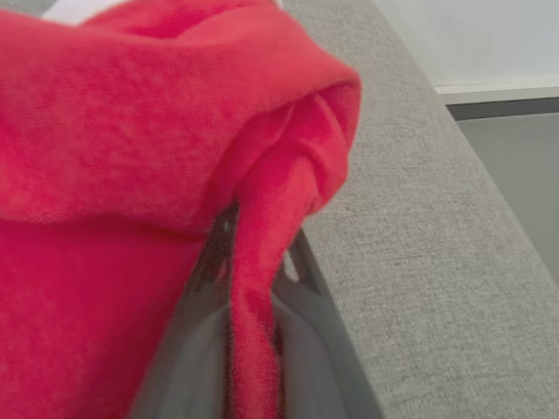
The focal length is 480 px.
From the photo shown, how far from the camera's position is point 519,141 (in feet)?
2.437

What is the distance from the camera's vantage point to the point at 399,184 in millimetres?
206

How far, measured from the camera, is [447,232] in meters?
0.197

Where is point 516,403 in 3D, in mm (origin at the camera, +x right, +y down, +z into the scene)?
(79, 65, 158)

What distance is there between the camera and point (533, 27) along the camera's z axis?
1.853 ft

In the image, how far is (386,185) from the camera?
0.667ft

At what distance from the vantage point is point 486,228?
207mm

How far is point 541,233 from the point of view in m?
0.656

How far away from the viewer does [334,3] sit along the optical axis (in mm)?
298

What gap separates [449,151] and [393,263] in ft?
0.271

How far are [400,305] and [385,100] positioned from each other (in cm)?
11.7

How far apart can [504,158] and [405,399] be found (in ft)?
2.190

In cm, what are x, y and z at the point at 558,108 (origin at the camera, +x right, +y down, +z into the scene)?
(45.8, -16.6, 77.7)

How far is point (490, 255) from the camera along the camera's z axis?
0.647 feet

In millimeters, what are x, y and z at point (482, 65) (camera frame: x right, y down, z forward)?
(256, -182, 598)

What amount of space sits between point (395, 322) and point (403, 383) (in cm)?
2.1
